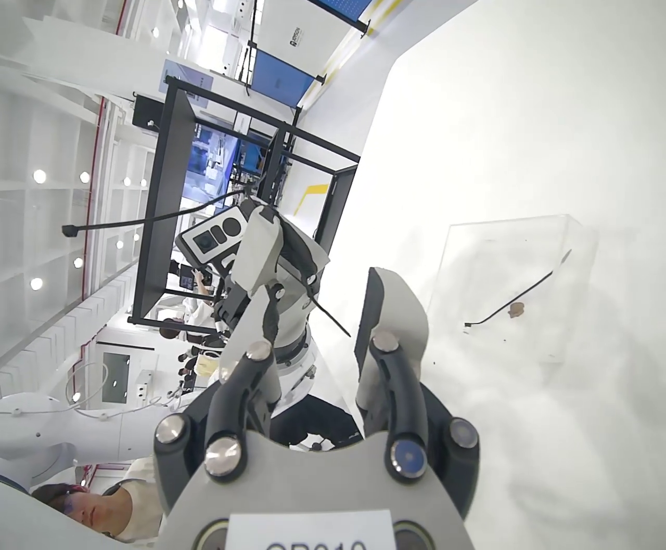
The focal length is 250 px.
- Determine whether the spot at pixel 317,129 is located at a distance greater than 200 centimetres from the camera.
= yes
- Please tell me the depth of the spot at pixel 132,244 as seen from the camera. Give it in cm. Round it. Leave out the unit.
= 410
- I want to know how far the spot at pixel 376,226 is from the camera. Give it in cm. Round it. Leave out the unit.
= 42
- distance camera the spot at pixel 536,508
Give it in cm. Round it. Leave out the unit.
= 15
